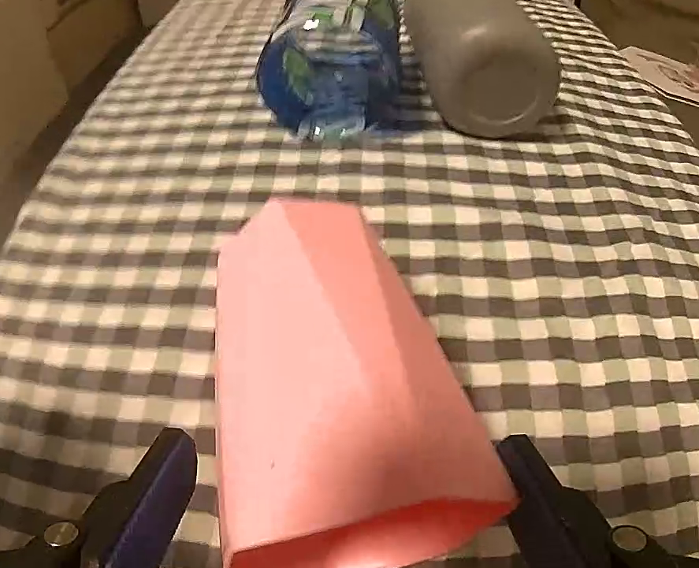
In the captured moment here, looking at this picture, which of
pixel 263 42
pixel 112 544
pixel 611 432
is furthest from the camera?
pixel 263 42

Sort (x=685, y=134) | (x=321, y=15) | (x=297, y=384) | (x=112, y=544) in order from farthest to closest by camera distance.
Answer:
1. (x=685, y=134)
2. (x=321, y=15)
3. (x=297, y=384)
4. (x=112, y=544)

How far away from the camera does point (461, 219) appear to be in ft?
0.669

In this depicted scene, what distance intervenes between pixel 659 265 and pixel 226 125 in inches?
9.02

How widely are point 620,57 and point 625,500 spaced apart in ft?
1.148

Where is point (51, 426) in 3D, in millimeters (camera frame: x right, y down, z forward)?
(-107, 50, 146)

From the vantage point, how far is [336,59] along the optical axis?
20.2cm

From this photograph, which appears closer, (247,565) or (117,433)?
(247,565)

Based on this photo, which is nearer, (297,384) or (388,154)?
(297,384)

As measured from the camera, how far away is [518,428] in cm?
14.5

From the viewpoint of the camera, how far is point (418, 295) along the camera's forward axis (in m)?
0.180

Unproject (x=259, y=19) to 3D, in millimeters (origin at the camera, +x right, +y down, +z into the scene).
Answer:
(-73, -218, 352)

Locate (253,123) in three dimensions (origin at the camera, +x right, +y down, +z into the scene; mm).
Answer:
(-52, -88, 252)

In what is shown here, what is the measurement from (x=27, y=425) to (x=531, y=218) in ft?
0.733

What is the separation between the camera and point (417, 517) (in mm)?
78

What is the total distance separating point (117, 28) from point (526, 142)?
1864 mm

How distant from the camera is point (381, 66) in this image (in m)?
0.207

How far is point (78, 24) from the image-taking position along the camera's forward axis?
4.268ft

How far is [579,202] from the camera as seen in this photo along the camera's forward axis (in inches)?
8.33

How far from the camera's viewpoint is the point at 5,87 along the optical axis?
39.59 inches

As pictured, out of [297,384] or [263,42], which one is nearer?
[297,384]

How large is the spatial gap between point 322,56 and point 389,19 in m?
0.058

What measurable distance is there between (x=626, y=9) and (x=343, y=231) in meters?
1.025
